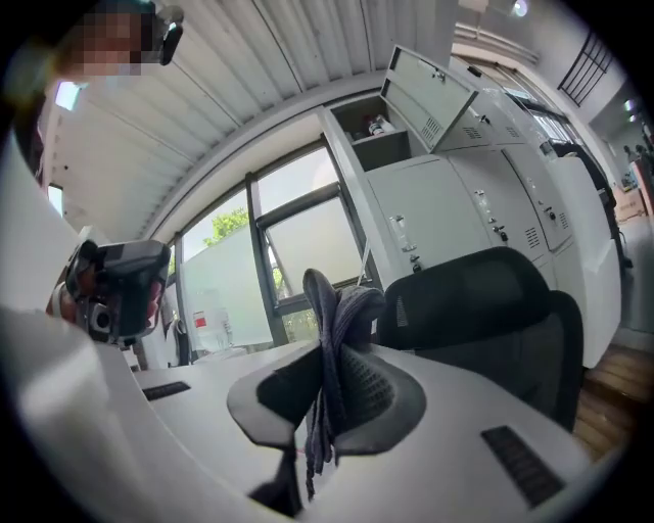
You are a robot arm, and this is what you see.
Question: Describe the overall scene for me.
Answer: It's a wide fisheye view of an office-like room with pale lockers, a black mesh-back chair and big windows. A greyish-purple cloth is held in the dark gripper in the foreground. Part of a person with a blurred face shows at the top left.

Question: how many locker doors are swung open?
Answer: Just one

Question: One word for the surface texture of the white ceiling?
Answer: Ridged

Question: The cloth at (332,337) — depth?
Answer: roughly 3.9 inches

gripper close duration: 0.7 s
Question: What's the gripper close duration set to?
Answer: The gripper close duration is 0.7 s.

